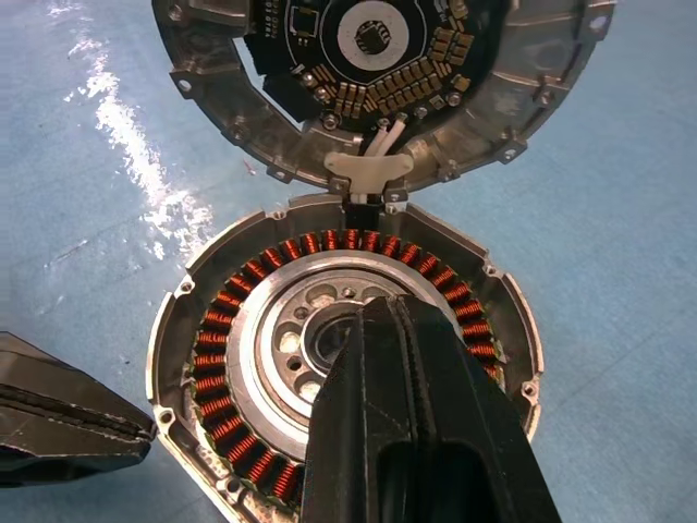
Operator: Depth check: which is nearer the camera, the point at (663, 112) or the point at (602, 300)?
Robot: The point at (602, 300).
Operator: what is distance of the point at (615, 147) to the camera
[cm]
Robot: 20.2 centimetres.
Operator: Please tell me the depth of the point at (33, 134) as seen from the camera. [cm]
Robot: 20.8 centimetres.
